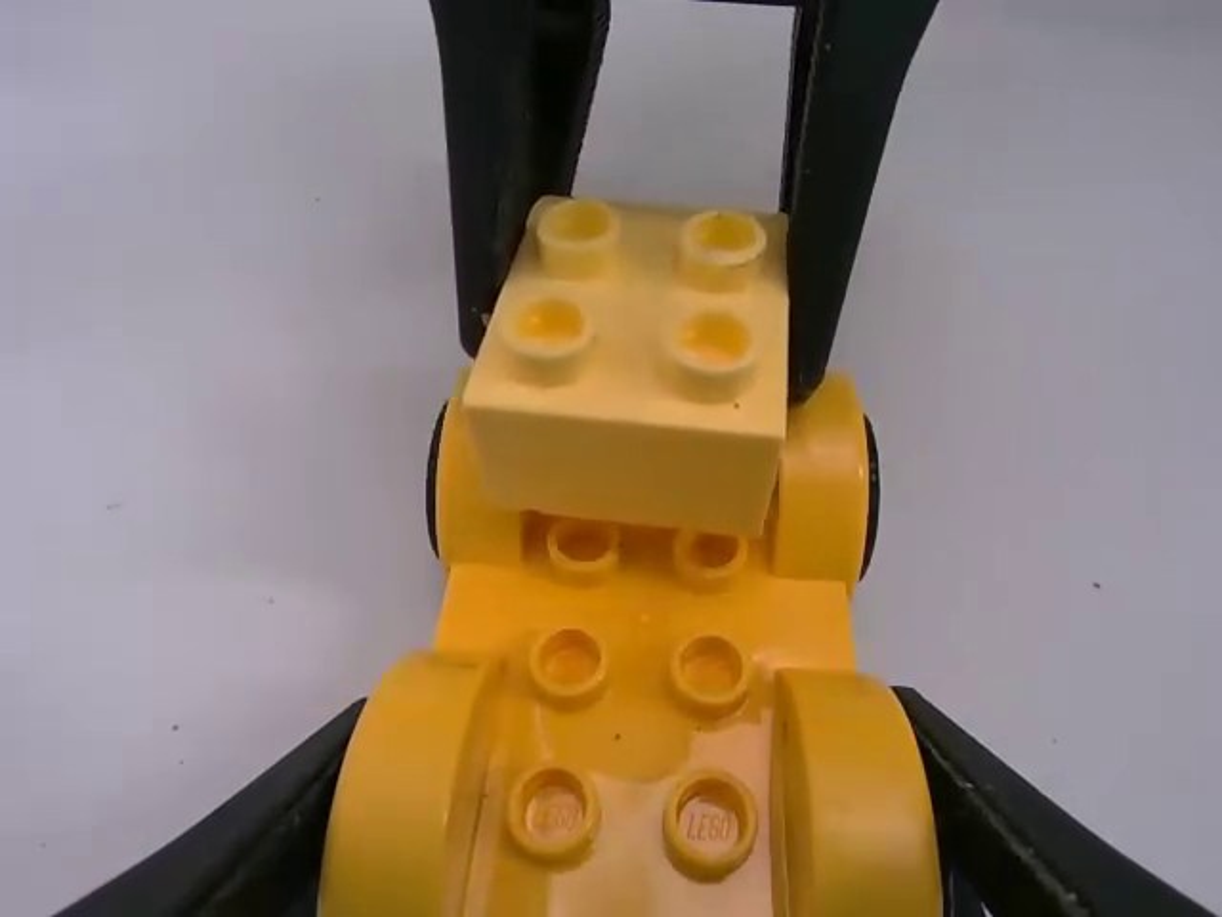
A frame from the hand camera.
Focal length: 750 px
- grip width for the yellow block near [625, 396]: 1.3 inches
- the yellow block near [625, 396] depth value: 3.0 inches
